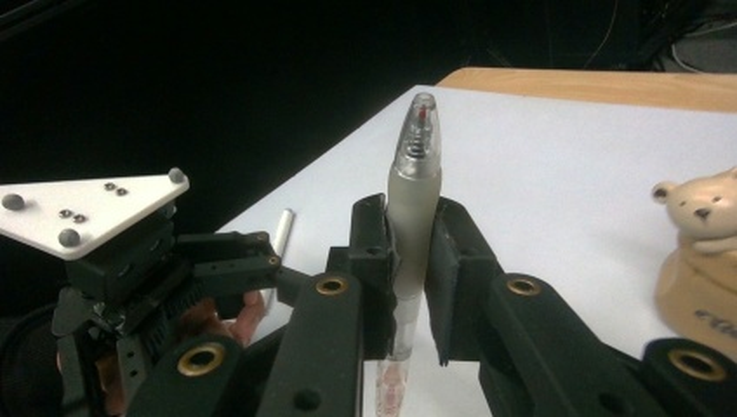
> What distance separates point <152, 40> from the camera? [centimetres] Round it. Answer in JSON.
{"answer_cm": 83}
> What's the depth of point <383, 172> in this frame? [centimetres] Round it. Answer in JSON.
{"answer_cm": 45}
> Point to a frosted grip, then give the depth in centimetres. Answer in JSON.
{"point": [414, 185], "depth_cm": 8}
